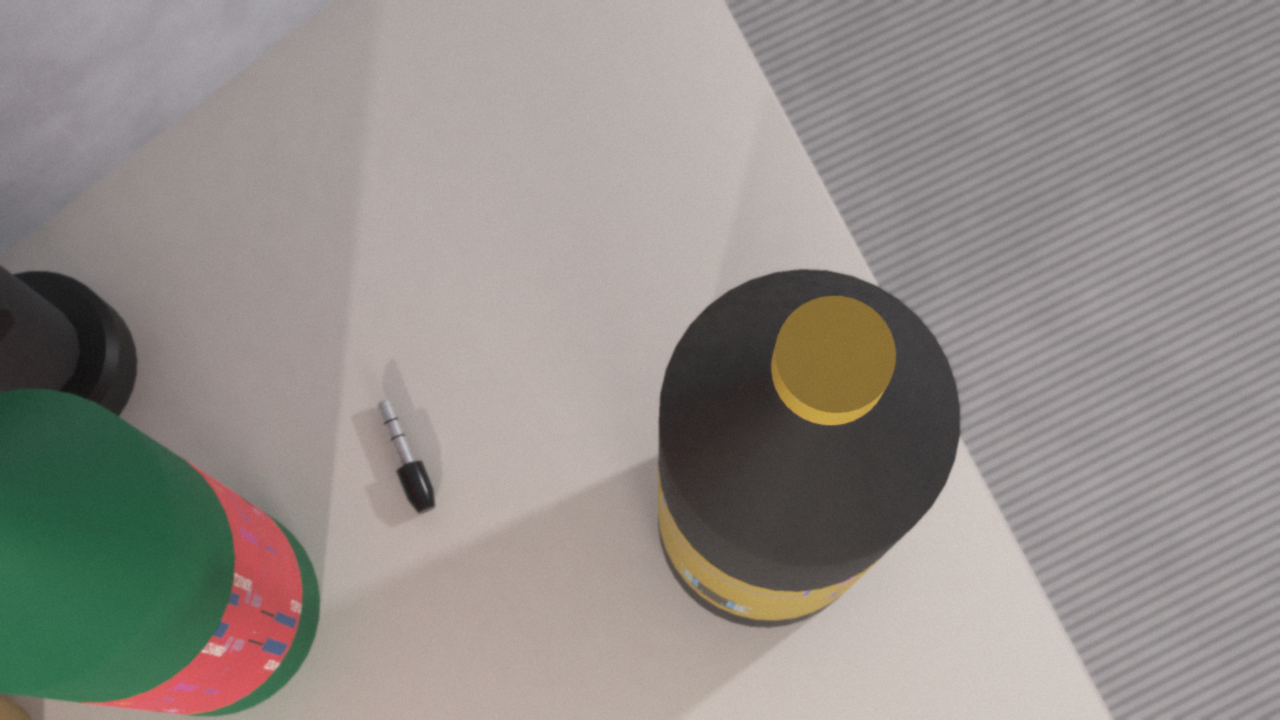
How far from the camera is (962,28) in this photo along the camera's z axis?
1658 millimetres

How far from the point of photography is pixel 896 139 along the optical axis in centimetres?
163.5

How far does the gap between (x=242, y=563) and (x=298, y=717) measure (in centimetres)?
15.2

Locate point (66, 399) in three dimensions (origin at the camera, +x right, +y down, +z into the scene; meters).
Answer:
(-0.166, 0.011, 0.525)

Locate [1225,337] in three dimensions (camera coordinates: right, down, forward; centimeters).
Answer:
(51.5, -2.0, 159.2)

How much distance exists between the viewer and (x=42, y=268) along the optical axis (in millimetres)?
780

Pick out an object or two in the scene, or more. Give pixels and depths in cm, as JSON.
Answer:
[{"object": "bottle", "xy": [798, 442], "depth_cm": 47.6}]

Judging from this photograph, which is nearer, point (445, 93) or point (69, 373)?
point (69, 373)

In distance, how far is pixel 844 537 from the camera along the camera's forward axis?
50.8 centimetres

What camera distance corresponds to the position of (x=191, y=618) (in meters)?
0.558

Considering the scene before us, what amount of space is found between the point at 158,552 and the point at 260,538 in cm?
13.4

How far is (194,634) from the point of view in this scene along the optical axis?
571mm

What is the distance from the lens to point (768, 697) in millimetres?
737

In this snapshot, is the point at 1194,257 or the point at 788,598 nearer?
the point at 788,598

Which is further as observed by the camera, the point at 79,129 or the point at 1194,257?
the point at 1194,257

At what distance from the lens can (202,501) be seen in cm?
56.8

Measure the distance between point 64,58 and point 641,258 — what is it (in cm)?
24.8

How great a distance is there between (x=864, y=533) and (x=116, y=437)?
215 mm
